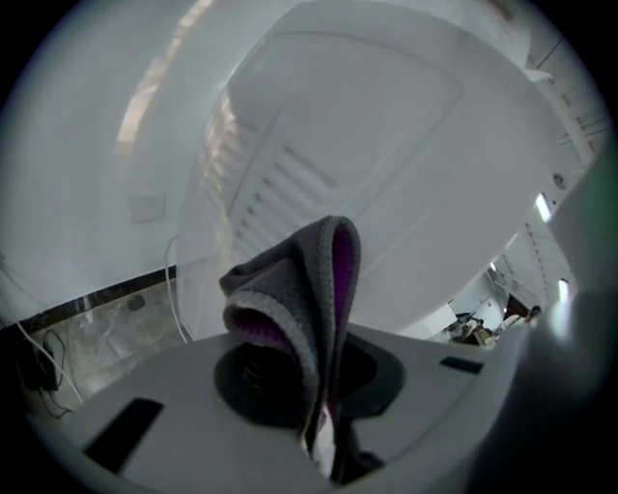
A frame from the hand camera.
The camera depth at pixel x=321, y=288 is 7 cm.
Pixel x=338, y=272 has a depth from the camera of 8 cm.
Seen from the camera, pixel x=342, y=311 lies at a depth of 7 cm.
